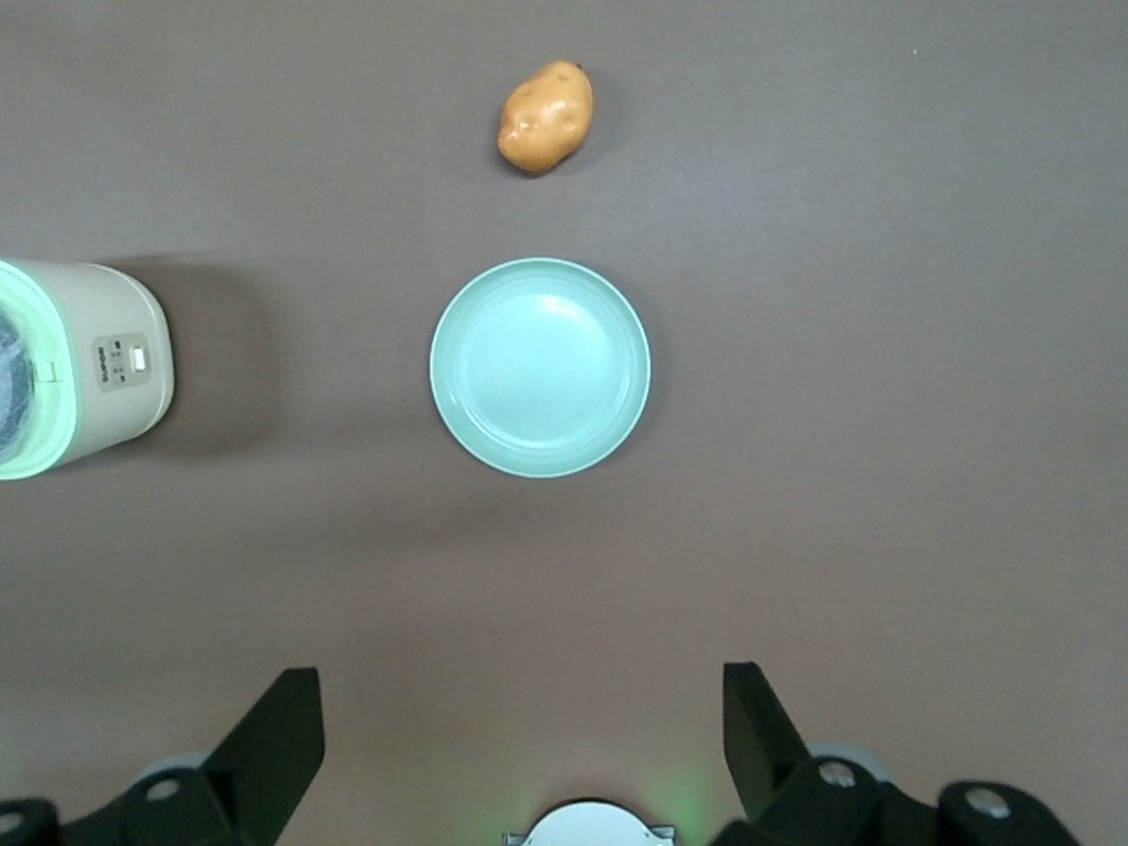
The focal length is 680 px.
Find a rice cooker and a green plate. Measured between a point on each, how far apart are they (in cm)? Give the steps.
Rice cooker: pixel (71, 371), depth ≈ 48.3 cm
Green plate: pixel (538, 367), depth ≈ 62.3 cm
Gap across the image ≈ 32.9 cm
Depth gap = 62.3 − 48.3 = 14.0 cm
Straight-line distance = √(gap across the image² + depth gap²) = √(32.9² + 14.0²) = 35.8 cm
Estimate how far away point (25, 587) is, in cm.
68.5
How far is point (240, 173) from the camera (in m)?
0.603
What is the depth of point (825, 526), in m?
0.664
